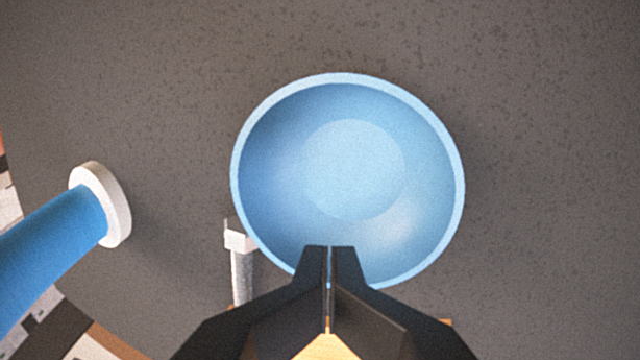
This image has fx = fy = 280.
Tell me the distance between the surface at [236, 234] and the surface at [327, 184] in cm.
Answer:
7 centimetres.
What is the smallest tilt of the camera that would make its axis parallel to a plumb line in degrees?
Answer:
26°.
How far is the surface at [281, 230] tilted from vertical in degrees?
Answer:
25°.
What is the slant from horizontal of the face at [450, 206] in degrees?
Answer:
82°.
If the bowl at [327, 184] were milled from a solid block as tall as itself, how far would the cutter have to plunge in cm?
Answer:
4 centimetres.
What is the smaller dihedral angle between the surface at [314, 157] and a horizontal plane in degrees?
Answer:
0°.
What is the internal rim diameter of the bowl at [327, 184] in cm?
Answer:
10 centimetres.
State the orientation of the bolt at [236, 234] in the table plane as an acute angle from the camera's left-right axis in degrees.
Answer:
79°.
